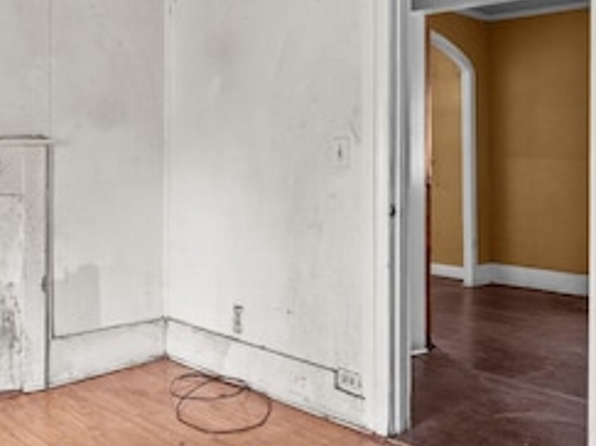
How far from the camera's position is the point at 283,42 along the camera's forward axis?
3796 millimetres

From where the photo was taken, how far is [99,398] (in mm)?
3858

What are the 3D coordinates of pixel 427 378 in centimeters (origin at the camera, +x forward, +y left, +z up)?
(444, -69, -85)

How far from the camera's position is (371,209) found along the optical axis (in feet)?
11.5

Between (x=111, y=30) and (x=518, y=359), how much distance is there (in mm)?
3148

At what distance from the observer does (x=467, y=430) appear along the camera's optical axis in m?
3.66

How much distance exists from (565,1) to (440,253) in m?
2.59

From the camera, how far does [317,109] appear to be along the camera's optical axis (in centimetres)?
368

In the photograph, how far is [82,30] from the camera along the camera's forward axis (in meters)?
3.97

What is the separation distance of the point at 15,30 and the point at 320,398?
2.41 m

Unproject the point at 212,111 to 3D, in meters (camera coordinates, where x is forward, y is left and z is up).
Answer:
(4.19, 0.50, 0.64)

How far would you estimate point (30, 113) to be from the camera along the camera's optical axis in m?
3.78

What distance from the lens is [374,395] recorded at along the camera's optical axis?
354 cm

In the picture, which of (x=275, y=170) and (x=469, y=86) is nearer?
(x=275, y=170)

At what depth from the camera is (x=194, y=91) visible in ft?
14.0

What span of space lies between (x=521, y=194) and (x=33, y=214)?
4.99 m

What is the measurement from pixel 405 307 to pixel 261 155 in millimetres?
1073

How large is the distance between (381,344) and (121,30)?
7.36 feet

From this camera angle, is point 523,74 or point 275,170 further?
point 523,74

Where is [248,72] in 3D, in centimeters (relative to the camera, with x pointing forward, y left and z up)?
(397, 28, 82)
